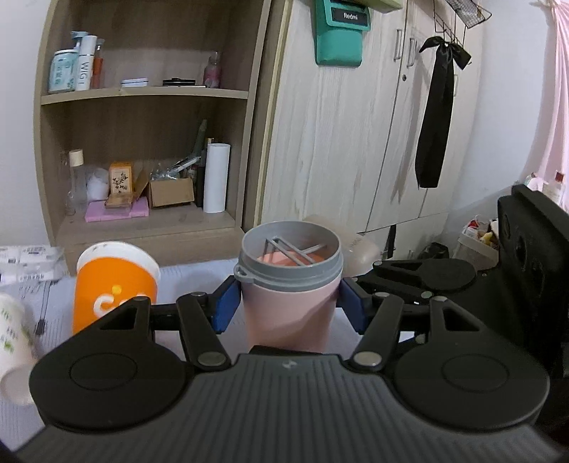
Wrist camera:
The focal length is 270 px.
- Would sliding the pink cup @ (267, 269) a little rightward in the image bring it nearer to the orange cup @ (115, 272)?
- No
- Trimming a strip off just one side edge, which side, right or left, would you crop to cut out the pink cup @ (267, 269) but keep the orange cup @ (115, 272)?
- Right
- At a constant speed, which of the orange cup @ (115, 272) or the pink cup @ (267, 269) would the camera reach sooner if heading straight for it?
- The pink cup
